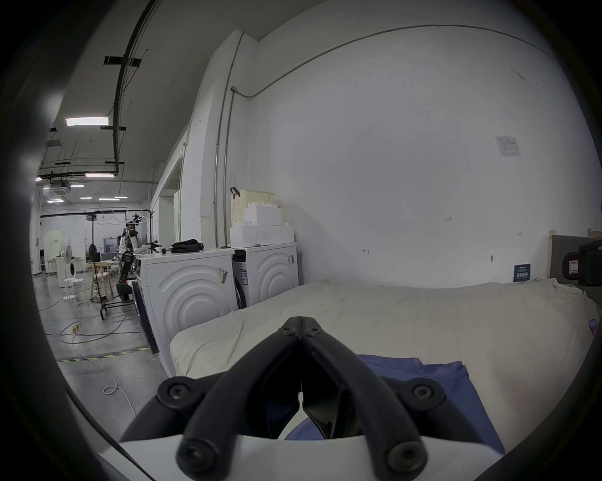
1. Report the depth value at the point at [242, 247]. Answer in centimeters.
I'd say 116.9 cm.
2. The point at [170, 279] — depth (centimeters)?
Estimated at 71.1 cm.
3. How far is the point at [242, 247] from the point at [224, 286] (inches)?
Just about 11.9 in.
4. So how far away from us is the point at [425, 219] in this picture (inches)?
40.9 in from the camera.
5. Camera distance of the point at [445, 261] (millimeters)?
About 956 mm from the camera.
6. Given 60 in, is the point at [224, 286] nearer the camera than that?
Yep
